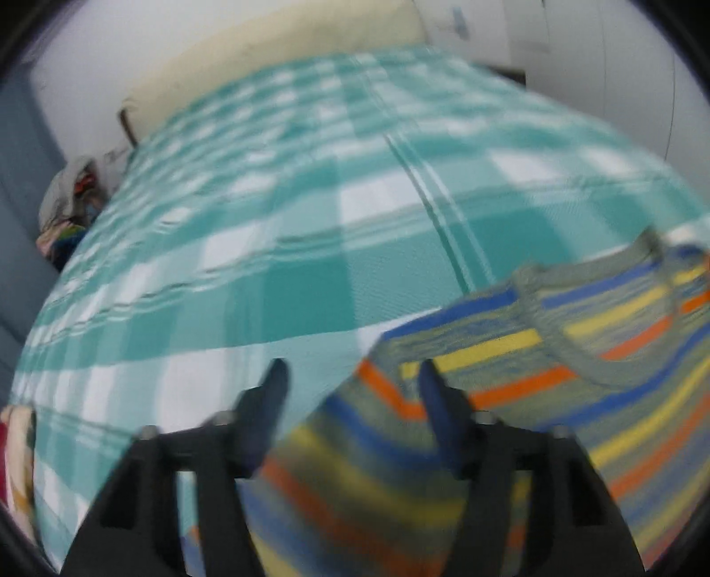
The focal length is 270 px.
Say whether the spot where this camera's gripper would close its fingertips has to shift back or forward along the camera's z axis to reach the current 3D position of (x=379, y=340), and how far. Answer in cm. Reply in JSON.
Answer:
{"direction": "forward", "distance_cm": 3.8}

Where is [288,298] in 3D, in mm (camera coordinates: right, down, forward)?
(-48, 4, 207)

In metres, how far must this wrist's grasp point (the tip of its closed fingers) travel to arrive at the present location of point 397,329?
0.05

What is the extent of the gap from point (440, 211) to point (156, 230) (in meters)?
0.47

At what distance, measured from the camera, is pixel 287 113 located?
0.70m

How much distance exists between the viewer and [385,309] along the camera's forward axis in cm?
18.1

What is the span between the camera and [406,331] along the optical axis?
0.548ft

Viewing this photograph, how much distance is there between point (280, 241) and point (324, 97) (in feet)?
2.40

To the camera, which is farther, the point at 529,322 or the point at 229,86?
the point at 229,86

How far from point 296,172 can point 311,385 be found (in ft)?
1.02

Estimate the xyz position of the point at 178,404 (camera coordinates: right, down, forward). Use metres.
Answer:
(-0.137, 0.089, 0.171)

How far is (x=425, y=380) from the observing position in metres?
0.10

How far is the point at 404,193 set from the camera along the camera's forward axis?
0.25 m

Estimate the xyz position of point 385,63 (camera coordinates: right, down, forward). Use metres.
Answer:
(0.137, -0.898, 0.773)

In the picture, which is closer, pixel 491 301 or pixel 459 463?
pixel 459 463

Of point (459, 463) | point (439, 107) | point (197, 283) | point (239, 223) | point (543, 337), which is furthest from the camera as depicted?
point (439, 107)

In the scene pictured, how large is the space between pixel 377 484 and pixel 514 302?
0.450 ft

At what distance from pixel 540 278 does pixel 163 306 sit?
354 mm

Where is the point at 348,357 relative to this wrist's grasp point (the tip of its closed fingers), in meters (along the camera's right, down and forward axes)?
(-0.001, 0.006, 0.037)

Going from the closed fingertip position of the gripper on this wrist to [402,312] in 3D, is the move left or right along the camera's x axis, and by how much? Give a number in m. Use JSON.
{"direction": "right", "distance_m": 0.034}

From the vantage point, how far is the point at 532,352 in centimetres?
13.4

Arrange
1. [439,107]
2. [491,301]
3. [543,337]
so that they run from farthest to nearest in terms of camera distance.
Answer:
[439,107], [491,301], [543,337]

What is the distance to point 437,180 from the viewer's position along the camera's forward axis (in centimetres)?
24.7

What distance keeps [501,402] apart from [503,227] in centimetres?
13.9

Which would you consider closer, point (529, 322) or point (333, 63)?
point (529, 322)

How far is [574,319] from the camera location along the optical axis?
13.3cm

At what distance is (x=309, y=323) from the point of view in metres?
0.19
